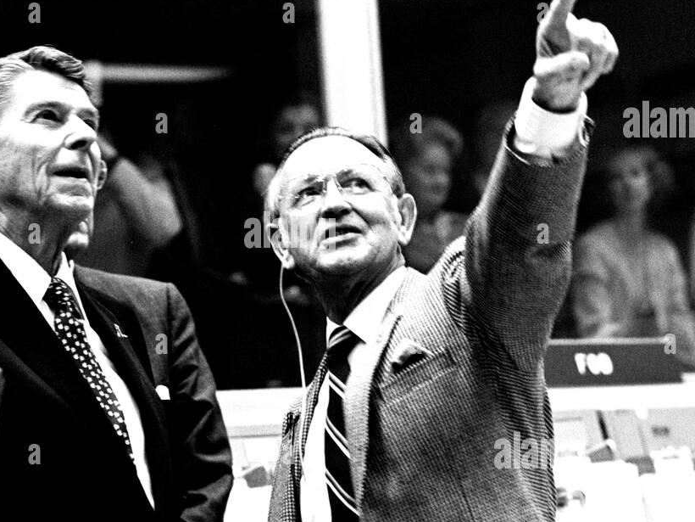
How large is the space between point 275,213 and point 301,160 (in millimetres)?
103

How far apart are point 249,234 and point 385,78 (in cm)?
70

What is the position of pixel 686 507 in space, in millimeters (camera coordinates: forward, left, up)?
(3234, -788, -573)

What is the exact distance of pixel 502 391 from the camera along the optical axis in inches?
72.0

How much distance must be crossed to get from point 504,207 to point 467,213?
2346 millimetres

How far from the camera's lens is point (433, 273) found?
1889 millimetres

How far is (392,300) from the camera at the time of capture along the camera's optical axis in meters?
1.94

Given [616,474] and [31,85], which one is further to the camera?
[616,474]

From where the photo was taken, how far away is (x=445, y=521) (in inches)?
70.7

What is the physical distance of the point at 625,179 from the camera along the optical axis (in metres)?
6.26

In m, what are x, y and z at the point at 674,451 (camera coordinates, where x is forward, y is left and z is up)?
(3.43, -0.81, -0.47)

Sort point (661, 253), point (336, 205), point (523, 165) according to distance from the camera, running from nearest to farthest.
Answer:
point (523, 165), point (336, 205), point (661, 253)

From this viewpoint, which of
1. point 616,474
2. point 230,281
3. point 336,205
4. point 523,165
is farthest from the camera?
point 230,281

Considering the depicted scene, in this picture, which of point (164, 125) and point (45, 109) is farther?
point (164, 125)

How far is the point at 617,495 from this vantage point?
10.2 ft

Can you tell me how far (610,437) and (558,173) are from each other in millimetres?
1872

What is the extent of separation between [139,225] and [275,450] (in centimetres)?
76

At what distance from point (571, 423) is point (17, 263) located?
5.99ft

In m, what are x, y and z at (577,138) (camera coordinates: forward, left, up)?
(1.69, -0.28, 0.15)

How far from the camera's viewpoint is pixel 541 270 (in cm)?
172

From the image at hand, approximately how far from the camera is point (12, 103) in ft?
6.52

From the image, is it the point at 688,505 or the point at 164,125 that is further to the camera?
the point at 164,125

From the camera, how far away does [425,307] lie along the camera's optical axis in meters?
1.87
